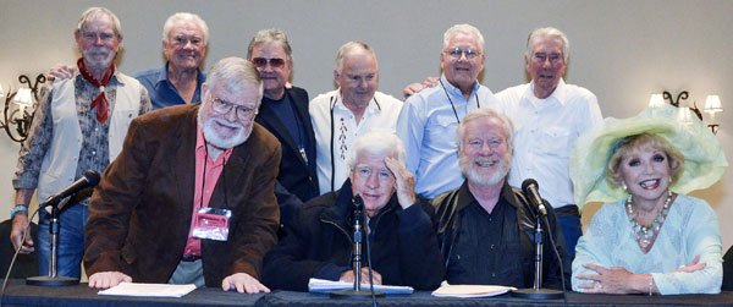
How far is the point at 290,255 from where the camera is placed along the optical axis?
327 centimetres

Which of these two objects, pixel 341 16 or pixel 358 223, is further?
pixel 341 16

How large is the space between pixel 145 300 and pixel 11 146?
484 centimetres

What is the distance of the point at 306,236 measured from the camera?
3309 mm

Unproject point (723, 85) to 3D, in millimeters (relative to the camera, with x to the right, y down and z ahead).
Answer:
(2992, -573, 6789)

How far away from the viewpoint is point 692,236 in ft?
9.62

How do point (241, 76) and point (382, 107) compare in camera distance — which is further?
point (382, 107)

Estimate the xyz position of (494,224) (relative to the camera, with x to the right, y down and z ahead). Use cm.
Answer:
(53, 30, 339)

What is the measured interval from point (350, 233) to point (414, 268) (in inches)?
12.1

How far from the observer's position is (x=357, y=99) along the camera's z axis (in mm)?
4348

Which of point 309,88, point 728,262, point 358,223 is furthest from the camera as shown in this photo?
point 309,88

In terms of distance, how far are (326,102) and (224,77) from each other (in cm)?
143

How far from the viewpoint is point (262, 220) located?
322 cm

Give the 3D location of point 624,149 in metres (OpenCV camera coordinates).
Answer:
(1.00, -0.01, 3.12)

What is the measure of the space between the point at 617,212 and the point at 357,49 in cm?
176

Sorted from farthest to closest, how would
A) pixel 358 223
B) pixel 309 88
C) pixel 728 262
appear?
pixel 309 88
pixel 728 262
pixel 358 223

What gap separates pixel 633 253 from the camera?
117 inches

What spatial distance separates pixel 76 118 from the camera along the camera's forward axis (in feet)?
12.9

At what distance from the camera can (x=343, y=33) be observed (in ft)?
21.4

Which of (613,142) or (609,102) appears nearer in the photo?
(613,142)

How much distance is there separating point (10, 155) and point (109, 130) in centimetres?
325

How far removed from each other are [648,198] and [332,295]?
50.4 inches

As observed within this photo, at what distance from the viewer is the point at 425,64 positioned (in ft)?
21.4
